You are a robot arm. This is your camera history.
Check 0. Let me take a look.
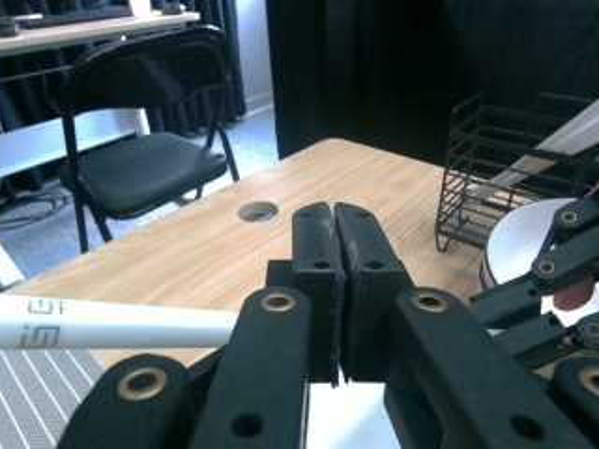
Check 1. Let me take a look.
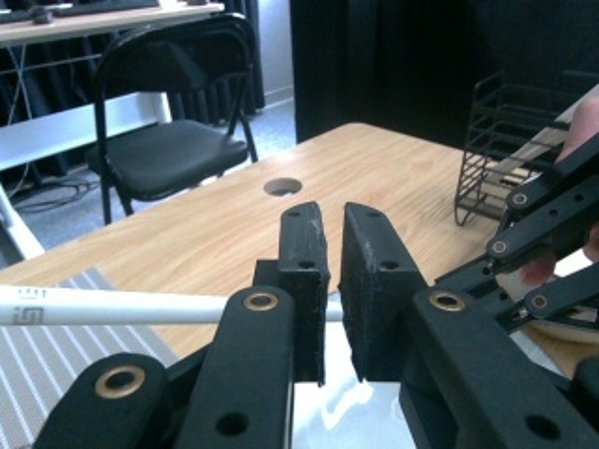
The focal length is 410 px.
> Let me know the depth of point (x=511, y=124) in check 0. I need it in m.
~1.25m
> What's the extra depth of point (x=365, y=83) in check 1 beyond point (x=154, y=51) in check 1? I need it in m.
~0.75m
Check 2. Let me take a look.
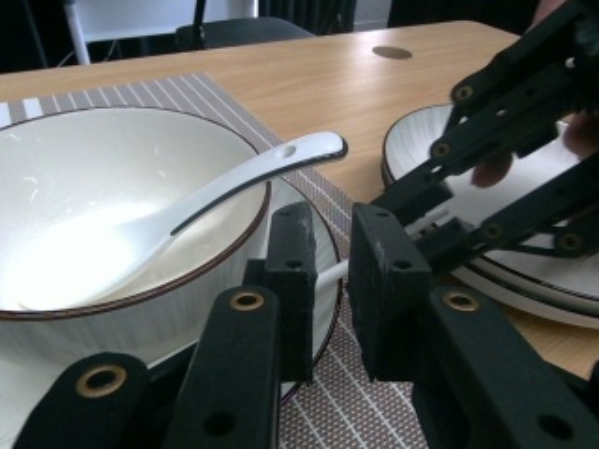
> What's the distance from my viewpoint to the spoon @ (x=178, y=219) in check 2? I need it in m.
~0.15m
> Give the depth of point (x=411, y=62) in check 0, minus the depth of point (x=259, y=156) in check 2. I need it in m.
1.25m
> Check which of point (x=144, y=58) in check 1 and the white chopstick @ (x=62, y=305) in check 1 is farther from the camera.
Point (x=144, y=58) in check 1
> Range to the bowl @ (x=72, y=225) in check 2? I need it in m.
~0.17m
